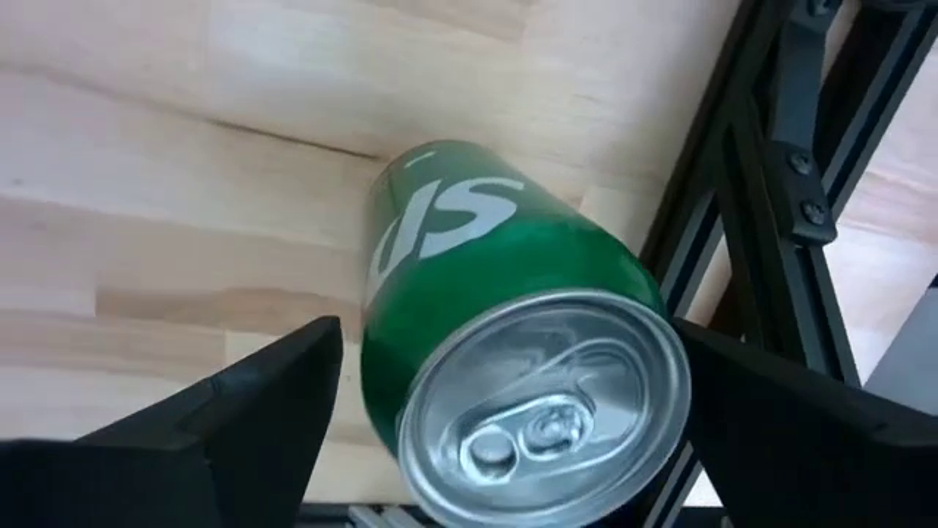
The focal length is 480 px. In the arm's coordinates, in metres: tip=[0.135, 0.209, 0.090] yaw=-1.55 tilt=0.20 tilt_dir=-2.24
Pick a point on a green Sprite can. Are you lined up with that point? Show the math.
Green Sprite can: at (525, 374)
Spot straight below the gripper: (510, 340)
Offset right in the image ≈ -0.005 m, after correcting for the viewing angle (in raw pixels, the point is right of the landing spot)
Offset up in the image ≈ 0.015 m, after correcting for the viewing angle (in raw pixels, the point is below the landing spot)
Image right, in the arm's axes = (cos(yaw), sin(yaw)) = (cos(-1.55), sin(-1.55)) = (0.021, -1.000)
Image up, in the arm's axes = (-sin(yaw), cos(yaw)) = (1.000, 0.021)
Move = offset right * image right + offset up * image up = -0.005 * (0.021, -1.000) + 0.015 * (1.000, 0.021) = (0.015, 0.005) m
Target = tip + move = (0.135, 0.209) + (0.015, 0.005) = (0.150, 0.214) m
Distance to move = sqrt(0.015^2 + 0.005^2) = 0.016 m
Lined up (within 0.02 m)? 0.016 < 0.02, so yes
